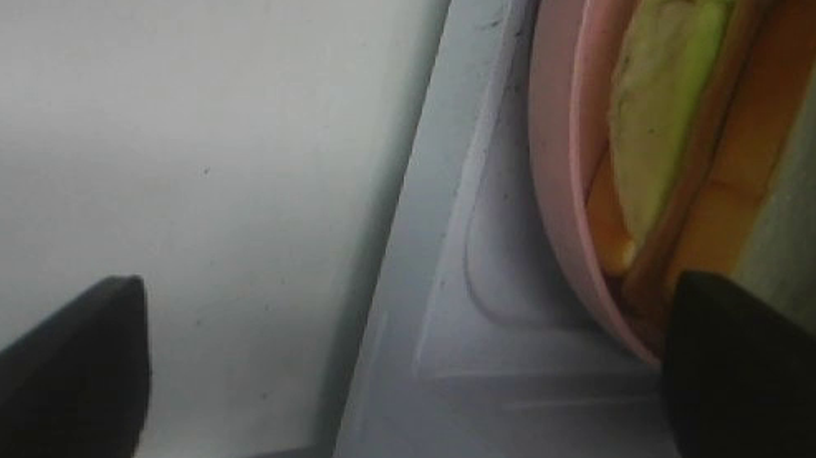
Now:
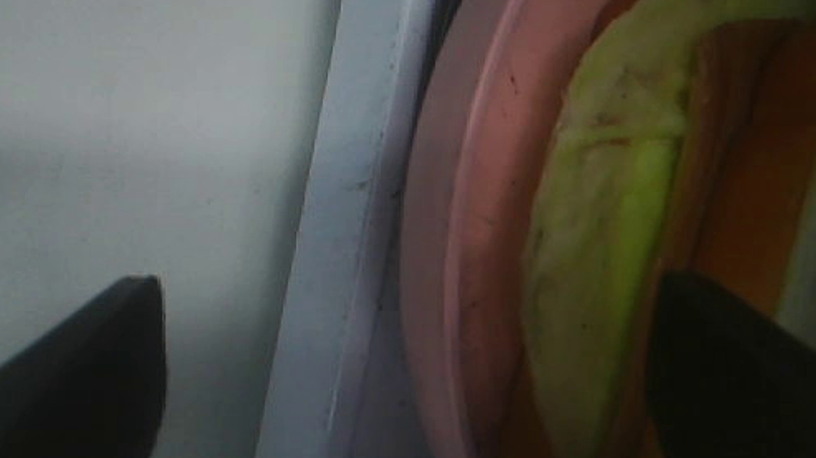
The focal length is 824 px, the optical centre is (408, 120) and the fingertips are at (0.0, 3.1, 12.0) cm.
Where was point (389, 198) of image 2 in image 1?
[513, 36]
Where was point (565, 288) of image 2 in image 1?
[641, 102]
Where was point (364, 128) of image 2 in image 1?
out of view
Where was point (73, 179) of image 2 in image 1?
[278, 13]
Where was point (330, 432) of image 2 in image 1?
[458, 203]
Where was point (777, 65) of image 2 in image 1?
out of view
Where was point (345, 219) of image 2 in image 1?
[476, 50]
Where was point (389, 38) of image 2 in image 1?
out of view
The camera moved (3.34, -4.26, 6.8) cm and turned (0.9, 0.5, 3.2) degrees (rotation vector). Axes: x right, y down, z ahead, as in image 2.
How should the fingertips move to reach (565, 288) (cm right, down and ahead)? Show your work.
Match in image 1: (641, 102)
Lens distortion: small
Without the rotation = (641, 102) rotated by (-0.9, -0.5, -3.2) degrees = (632, 102)
Parallax in y = 102 − 288 = -186 px
Pixels from centre = 102 − 120 = -18 px
Depth = (focal length × move down − pixels from centre × move ahead) ÷ parallax = (824 × (-4.26) − (-18) × 6.8) ÷ (-186) = (-3510.24 − (-122.4)) ÷ (-186) = -3387.84 ÷ (-186) = 18.2 cm
Right of the camera = (x − centre x) × depth ÷ focal length = (565 − 408) × 18.2 ÷ 824 = 3.5 cm
Down from the camera = (y − centre y) × depth ÷ focal length = (288 − 120) × 18.2 ÷ 824 = 3.7 cm
From the fingertips = (right, down, depth) − fingertips = (3.5, 3.7, 18.2) − (0.0, 3.1, 12.0) = (3.5, 0.6, 6.2) cm
Would closing now pinch that exact spot? no
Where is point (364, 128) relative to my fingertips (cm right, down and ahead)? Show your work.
Match in image 1: out of view, so can't triangulate
Estimated depth ≈ 18.8 cm
Right of the camera = (x − centre x) × depth ÷ focal length = (364 − 408) × 18.8 ÷ 824 = -1.0 cm
Down from the camera = (y − centre y) × depth ÷ focal length = (128 − 120) × 18.8 ÷ 824 = 0.2 cm
From the fingertips = (right, down, depth) − fingertips = (-1.0, 0.2, 18.8) − (0.0, 3.1, 12.0) = (-1.0, -2.9, 6.8) cm
Would closing now pinch that exact spot? no
